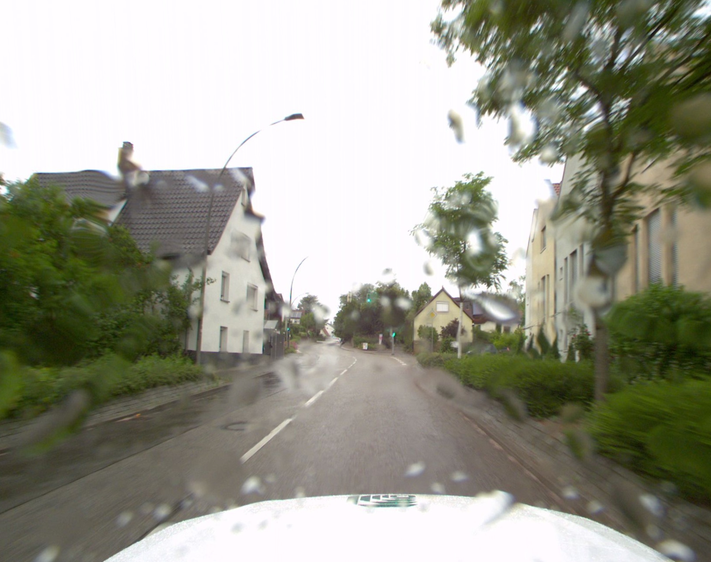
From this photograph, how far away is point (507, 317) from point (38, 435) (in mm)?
52305

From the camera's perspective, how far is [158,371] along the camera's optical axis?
10.6 meters

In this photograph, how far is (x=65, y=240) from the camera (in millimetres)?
13233

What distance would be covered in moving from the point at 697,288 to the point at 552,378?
6.14m

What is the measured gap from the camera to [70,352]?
11.9m

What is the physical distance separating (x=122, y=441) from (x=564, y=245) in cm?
1805

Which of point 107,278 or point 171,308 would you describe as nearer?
point 107,278

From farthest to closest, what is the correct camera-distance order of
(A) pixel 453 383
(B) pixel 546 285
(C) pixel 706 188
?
(B) pixel 546 285 → (A) pixel 453 383 → (C) pixel 706 188

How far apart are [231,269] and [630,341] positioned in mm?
15621

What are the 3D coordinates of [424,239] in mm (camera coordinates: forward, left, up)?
(15325, -2504, 1407)

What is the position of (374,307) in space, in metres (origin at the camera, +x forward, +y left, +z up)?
(66.17, -3.17, -4.32)

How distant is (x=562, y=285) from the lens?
18.9 m

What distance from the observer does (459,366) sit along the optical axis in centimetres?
1073

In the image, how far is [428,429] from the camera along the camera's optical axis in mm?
6580

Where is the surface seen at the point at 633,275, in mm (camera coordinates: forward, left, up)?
(13125, -8815, 158)

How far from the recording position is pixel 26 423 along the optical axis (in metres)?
6.55

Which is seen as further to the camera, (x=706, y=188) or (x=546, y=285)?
(x=546, y=285)

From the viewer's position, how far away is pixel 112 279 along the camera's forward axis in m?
14.1

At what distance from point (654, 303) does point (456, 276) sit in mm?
7821

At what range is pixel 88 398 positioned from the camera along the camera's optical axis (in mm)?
8049

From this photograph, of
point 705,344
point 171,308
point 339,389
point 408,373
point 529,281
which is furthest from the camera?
point 529,281

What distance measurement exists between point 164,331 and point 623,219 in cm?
1405

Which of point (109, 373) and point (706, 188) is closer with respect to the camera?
point (706, 188)
